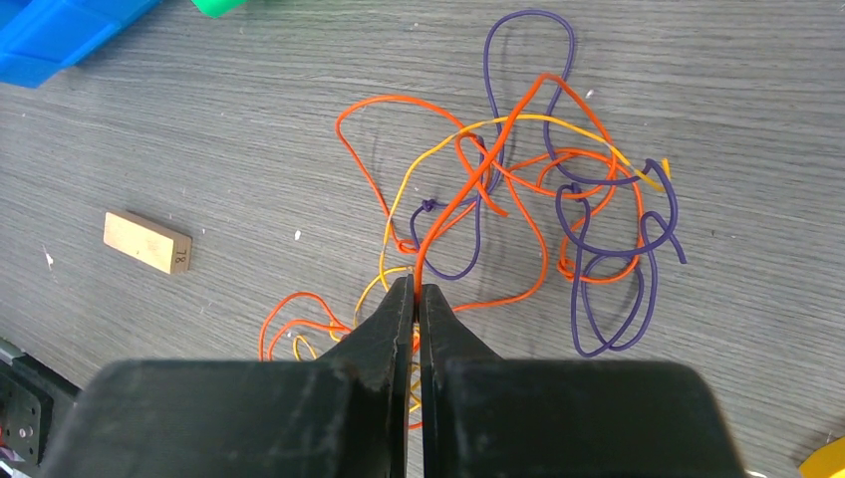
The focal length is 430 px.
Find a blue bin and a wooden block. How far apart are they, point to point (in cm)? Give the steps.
Blue bin: pixel (54, 30), depth ≈ 26.8 cm
Wooden block: pixel (136, 236), depth ≈ 29.7 cm
Difference in the image plane ≈ 13.3 cm
Depth difference = 29.7 − 26.8 = 2.9 cm
Total distance = √(difference in the image plane² + depth difference²) = √(13.3² + 2.9²) = 13.6 cm
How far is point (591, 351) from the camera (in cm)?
19.2
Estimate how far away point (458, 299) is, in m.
0.217
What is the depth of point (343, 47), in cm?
23.4
